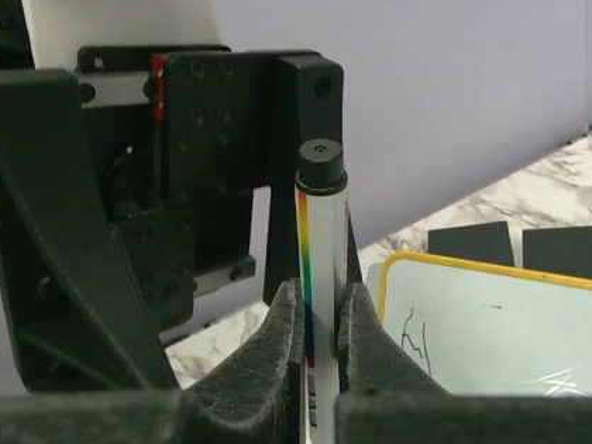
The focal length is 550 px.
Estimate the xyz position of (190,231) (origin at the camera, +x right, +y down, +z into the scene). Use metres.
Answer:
(-0.036, 0.003, 0.198)

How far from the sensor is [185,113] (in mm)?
175

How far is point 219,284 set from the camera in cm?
22.4

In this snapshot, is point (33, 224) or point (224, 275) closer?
point (33, 224)

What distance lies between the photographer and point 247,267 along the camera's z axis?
0.763 ft

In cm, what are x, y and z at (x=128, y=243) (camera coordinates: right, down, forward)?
(-5.3, 0.7, 18.4)

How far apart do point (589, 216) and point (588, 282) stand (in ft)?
1.214

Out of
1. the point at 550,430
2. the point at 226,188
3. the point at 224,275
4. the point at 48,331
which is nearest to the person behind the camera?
the point at 550,430

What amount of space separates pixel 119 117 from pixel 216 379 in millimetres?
113

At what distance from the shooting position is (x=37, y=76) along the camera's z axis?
13.8 centimetres

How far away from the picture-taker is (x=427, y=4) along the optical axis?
0.669 meters

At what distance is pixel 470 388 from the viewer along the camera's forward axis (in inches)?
15.26

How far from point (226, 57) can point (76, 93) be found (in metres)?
0.051

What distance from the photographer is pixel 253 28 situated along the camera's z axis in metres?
0.617

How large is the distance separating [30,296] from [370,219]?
2.115ft

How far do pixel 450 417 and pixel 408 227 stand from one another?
73.3 cm

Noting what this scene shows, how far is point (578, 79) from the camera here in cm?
79.7

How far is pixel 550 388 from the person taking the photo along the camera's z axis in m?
0.351

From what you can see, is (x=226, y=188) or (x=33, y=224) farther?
(x=226, y=188)

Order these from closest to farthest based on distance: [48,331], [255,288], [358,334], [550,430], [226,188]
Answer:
1. [550,430]
2. [358,334]
3. [48,331]
4. [226,188]
5. [255,288]

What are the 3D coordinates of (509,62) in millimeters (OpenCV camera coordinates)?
(297, -223, 743)

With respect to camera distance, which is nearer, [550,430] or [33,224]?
[550,430]

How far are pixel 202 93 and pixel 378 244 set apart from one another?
590 mm
